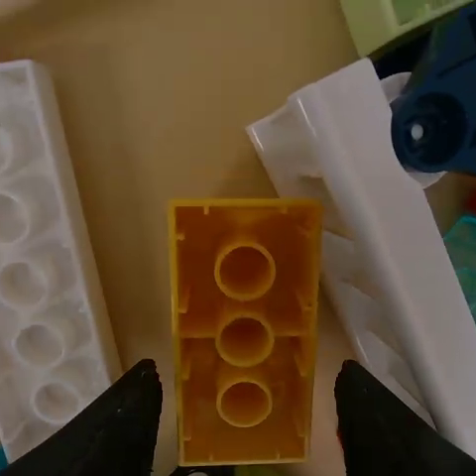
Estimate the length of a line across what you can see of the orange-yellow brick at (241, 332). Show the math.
True span: about 3.1 cm
Endpoints: (173, 332), (315, 332)
Span in the image = 315 - 173 = 142 px
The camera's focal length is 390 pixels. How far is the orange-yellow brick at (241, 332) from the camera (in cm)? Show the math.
Distance = focal length * true span / span in the image = 390 * 3.1 / 142 = 8.5 cm
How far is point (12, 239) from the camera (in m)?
0.091
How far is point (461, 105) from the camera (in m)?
0.070
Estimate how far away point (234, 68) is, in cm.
9.5
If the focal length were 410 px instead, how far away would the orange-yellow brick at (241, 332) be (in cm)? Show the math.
Distance = focal length * true span / span in the image = 410 * 3.1 / 142 = 9.0 cm
